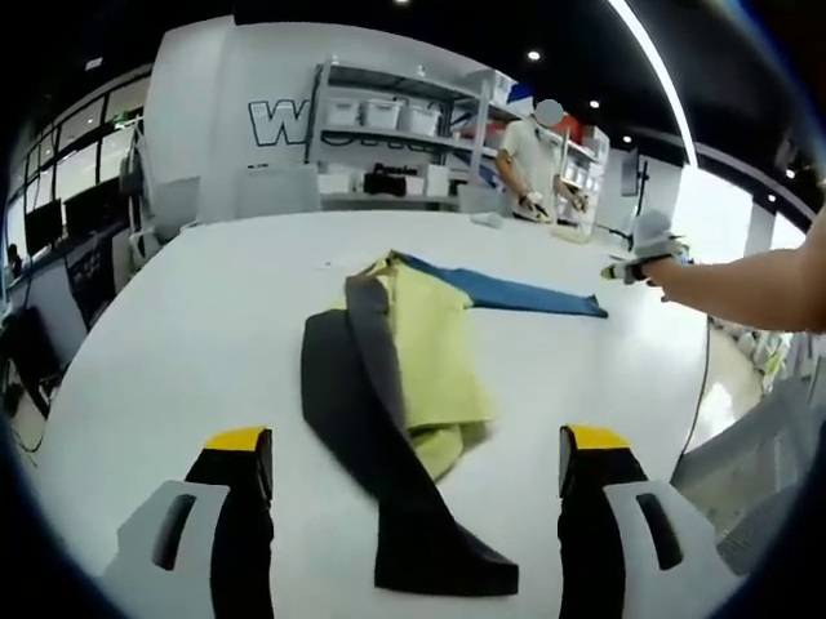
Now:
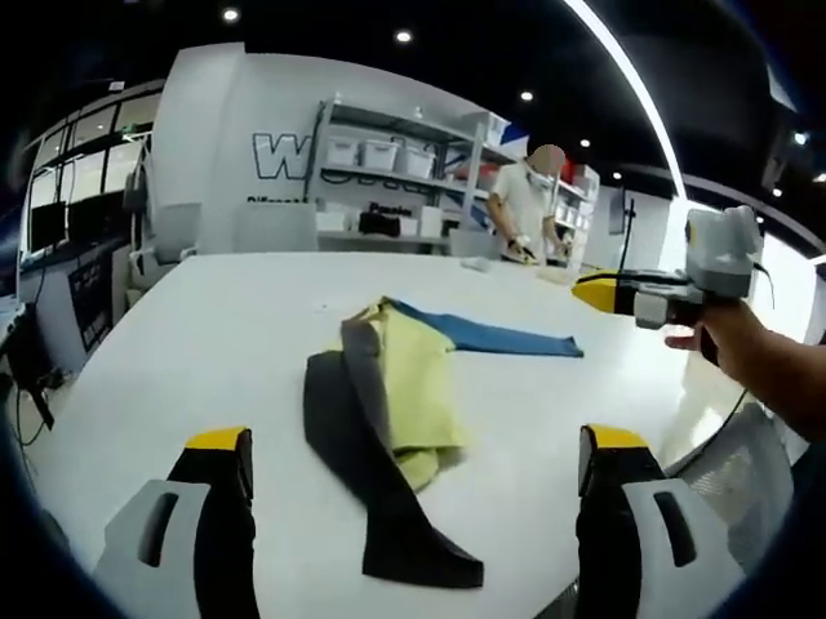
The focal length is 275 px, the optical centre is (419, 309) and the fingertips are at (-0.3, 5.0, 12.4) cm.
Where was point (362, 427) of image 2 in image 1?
[369, 402]
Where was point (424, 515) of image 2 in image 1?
[447, 510]
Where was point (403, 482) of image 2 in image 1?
[420, 470]
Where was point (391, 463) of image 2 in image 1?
[406, 446]
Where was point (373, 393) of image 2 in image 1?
[383, 359]
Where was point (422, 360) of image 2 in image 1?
[438, 318]
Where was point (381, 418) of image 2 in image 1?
[392, 390]
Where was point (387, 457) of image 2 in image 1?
[401, 438]
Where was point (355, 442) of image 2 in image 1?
[362, 422]
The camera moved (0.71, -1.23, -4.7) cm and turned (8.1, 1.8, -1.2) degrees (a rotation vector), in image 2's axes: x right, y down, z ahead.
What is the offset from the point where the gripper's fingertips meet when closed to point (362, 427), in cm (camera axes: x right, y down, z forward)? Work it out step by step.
In image 1: (369, 402)
Lens distortion: too large to triangulate
Estimated depth: about 23.2 cm
Right of the camera: about -5.3 cm
Down from the camera: about 10.9 cm
Offset = (right, down, depth) - fingertips = (-5.3, 10.9, 23.2) - (-0.3, 5.0, 12.4) = (-5.0, 5.9, 10.8) cm
Between the fingers? no
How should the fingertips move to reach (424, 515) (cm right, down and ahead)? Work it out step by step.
In image 1: (447, 510)
Lens distortion: too large to triangulate
Estimated depth: about 16.5 cm
Right of the camera: about 0.4 cm
Down from the camera: about 15.7 cm
Offset = (right, down, depth) - fingertips = (0.4, 15.7, 16.5) - (-0.3, 5.0, 12.4) = (0.7, 10.7, 4.1) cm
Between the fingers? no
